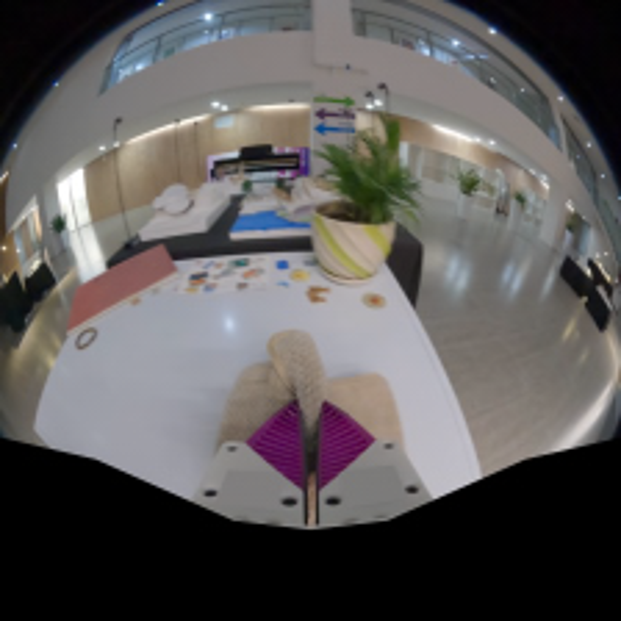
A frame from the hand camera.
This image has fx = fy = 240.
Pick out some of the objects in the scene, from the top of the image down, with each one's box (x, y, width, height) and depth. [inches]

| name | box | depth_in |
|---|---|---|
| potted green plant | [310, 114, 111, 169] | 16.7 |
| potted green plant | [452, 169, 39, 50] | 138.5 |
| blue folder | [230, 211, 80, 22] | 32.5 |
| colorful sticker sheet | [177, 255, 92, 39] | 21.9 |

